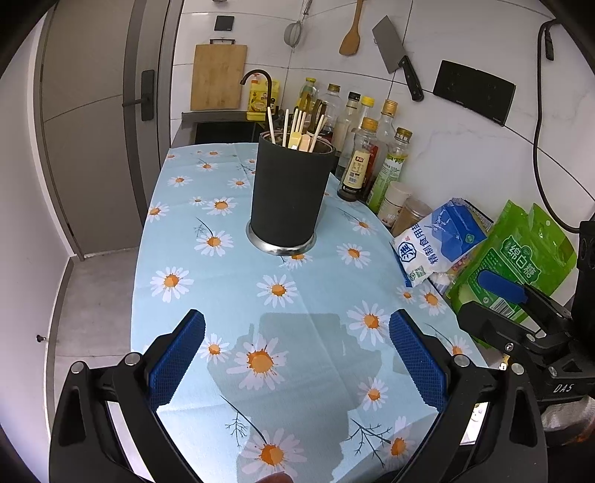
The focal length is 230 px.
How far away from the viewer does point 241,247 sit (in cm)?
35.3

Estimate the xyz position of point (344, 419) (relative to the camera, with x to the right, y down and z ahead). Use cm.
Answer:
(4.7, 18.0, 18.9)

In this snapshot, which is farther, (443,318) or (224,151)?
(224,151)

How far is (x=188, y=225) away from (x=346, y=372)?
335 millimetres

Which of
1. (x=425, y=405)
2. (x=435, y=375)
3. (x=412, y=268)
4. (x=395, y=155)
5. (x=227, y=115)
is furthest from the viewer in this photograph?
(x=227, y=115)

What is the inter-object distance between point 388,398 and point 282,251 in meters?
0.259

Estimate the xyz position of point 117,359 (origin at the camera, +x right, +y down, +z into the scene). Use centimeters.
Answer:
(-94.7, 57.7, 81.0)

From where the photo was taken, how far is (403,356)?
9.2cm

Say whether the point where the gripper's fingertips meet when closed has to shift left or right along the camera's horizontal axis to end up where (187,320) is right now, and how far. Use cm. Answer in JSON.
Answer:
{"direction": "left", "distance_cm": 5.2}

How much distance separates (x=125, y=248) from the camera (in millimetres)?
1319

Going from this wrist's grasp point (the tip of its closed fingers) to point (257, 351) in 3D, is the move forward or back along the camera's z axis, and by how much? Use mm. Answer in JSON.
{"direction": "forward", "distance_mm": 105}

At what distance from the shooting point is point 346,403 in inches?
8.02

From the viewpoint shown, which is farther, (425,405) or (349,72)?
(349,72)

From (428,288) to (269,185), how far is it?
1.037 feet

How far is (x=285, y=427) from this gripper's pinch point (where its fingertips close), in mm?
149

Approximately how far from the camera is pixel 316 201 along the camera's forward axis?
32.3 centimetres

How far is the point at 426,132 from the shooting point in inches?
15.30

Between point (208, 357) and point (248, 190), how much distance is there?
0.368 metres

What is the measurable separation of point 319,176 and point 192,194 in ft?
0.956

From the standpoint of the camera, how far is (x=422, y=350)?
0.076 metres

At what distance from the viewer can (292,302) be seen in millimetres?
295

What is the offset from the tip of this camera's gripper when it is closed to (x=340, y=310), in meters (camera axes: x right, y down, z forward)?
(0.056, 0.048, 0.169)

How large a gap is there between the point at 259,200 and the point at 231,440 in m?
0.304

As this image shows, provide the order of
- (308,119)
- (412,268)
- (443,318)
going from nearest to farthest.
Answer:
(443,318) < (412,268) < (308,119)

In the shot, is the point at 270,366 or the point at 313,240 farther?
the point at 313,240

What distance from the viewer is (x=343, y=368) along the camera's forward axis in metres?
0.236

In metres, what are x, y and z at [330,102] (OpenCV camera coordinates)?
(0.089, -0.423, 0.566)
